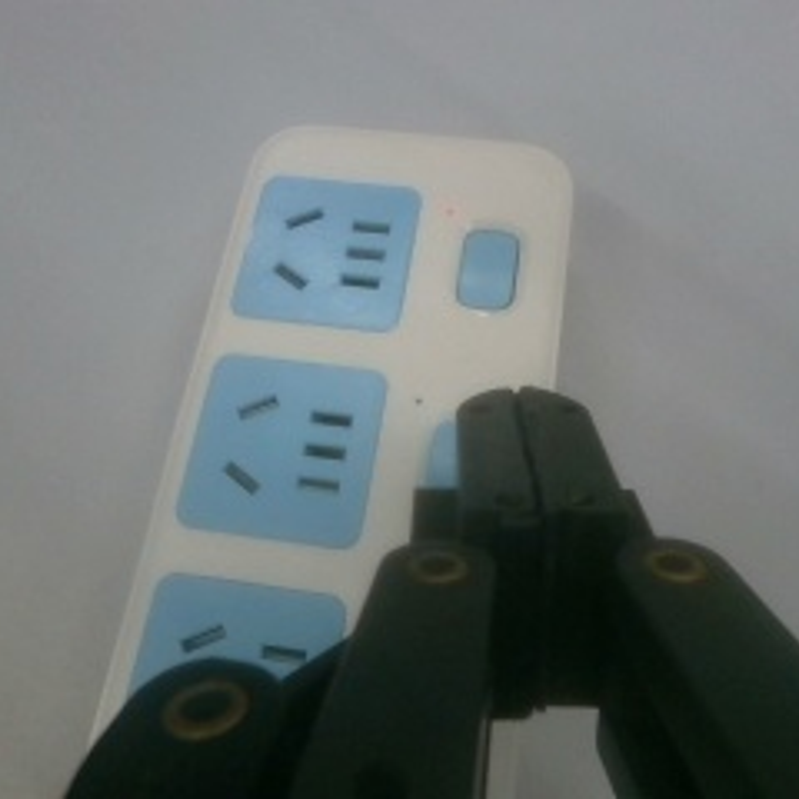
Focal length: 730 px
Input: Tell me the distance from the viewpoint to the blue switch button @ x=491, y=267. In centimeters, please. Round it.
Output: 15 centimeters from the camera.
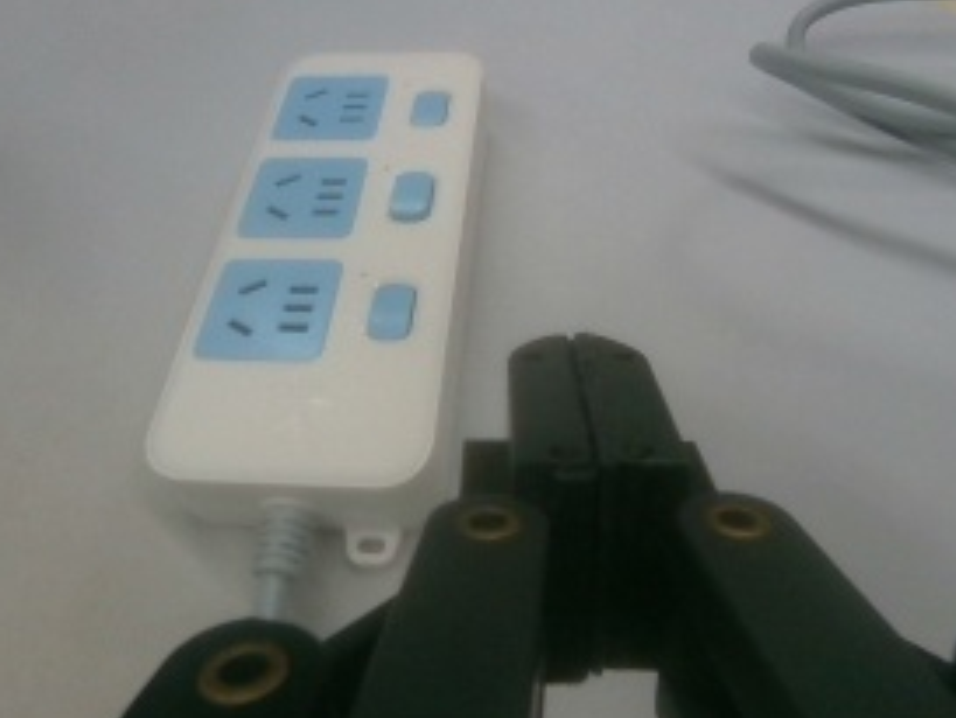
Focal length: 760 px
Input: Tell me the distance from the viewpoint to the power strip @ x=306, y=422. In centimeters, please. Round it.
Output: 18 centimeters from the camera.
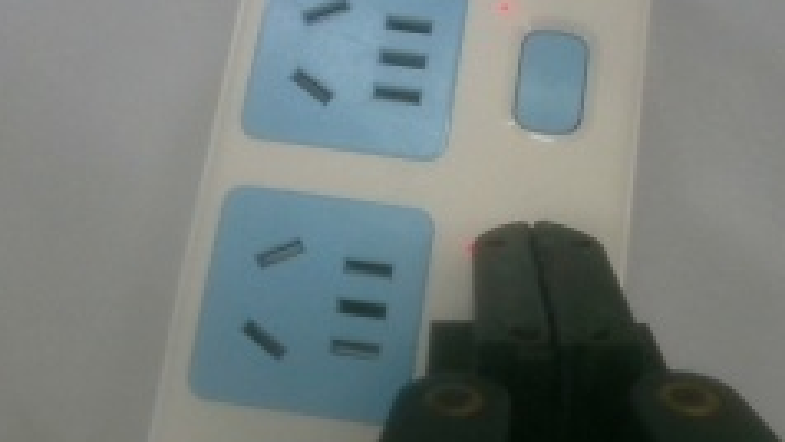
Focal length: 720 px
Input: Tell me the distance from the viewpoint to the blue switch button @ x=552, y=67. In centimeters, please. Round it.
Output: 12 centimeters from the camera.
